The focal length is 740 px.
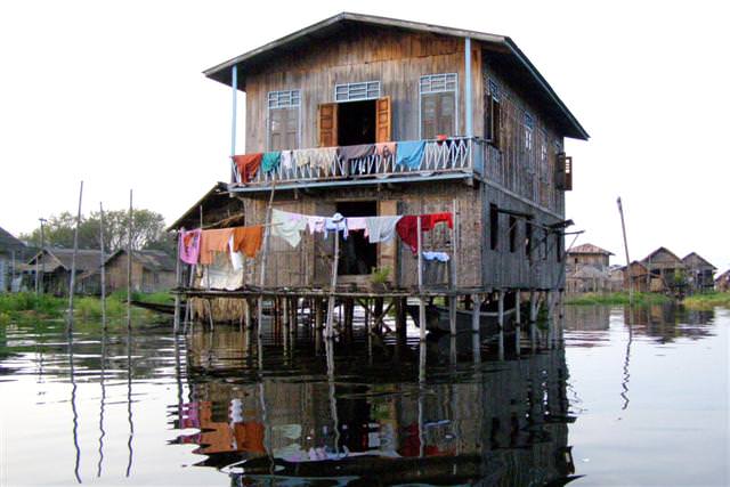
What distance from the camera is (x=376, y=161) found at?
57.5 feet

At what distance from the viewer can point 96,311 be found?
30.9 metres

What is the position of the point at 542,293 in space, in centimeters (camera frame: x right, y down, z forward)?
(705, 200, 2938)

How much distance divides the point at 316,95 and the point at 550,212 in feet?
35.6

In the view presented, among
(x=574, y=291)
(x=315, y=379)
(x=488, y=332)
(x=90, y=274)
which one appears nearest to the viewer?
(x=315, y=379)

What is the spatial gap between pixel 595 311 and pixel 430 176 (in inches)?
1038

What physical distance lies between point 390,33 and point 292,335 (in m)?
7.91

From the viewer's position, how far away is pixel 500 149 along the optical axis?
19.5 m

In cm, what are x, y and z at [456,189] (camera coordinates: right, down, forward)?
(219, -128, 1766)

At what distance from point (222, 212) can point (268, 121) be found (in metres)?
6.83

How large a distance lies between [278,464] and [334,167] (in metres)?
11.9

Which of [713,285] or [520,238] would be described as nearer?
[520,238]

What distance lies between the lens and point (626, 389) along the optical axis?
11227 mm

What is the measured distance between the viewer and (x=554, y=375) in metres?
12.6

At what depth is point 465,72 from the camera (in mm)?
17250

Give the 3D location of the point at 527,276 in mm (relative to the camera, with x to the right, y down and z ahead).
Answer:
(5153, 1049, 23422)

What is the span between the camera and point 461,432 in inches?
310

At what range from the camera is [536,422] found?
334 inches

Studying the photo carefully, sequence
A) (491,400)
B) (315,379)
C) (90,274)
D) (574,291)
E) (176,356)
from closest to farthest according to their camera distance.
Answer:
(491,400), (315,379), (176,356), (90,274), (574,291)

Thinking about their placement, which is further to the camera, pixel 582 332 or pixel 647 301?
pixel 647 301

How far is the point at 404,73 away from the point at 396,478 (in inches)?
538

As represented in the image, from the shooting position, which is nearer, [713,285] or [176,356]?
[176,356]

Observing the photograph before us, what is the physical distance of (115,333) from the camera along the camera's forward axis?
2275cm
